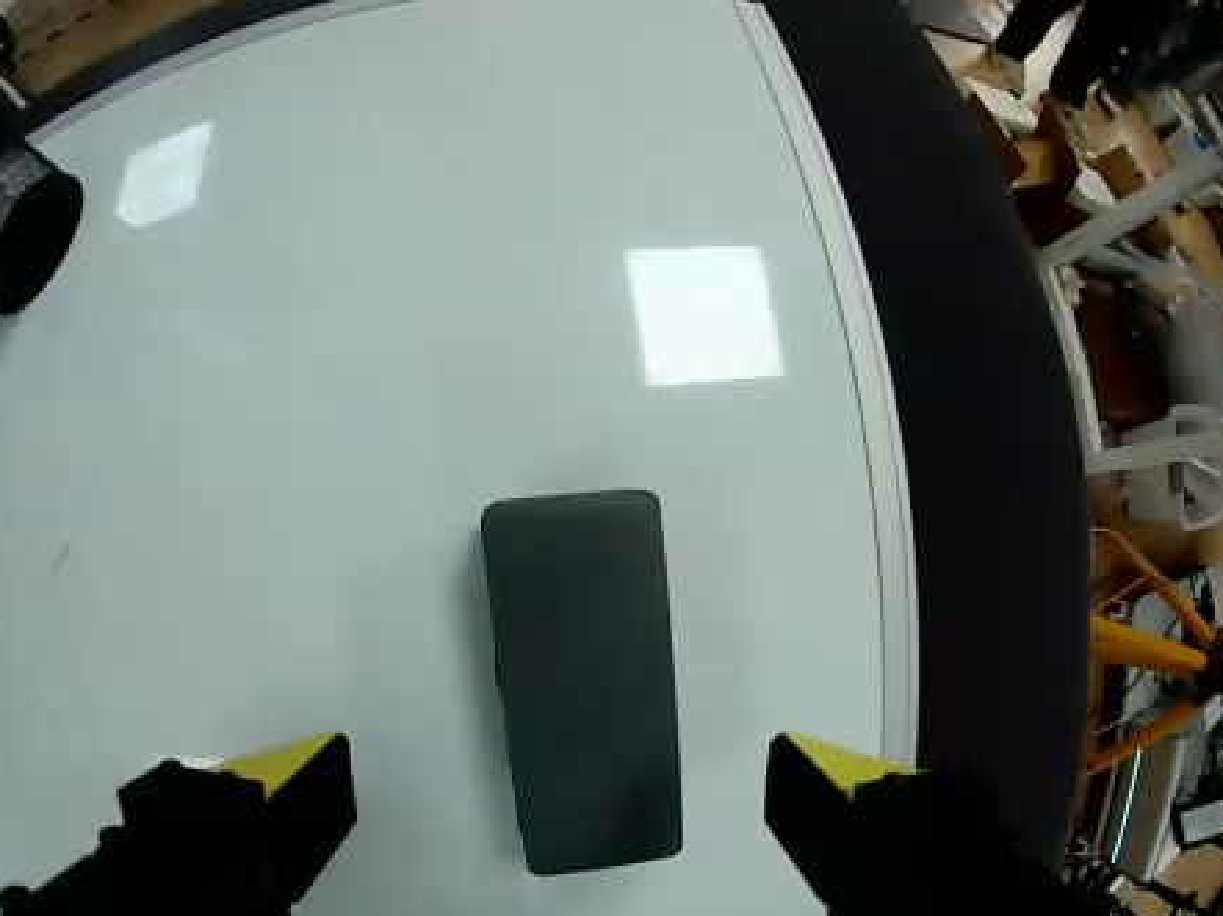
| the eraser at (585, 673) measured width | 4.6 centimetres. |
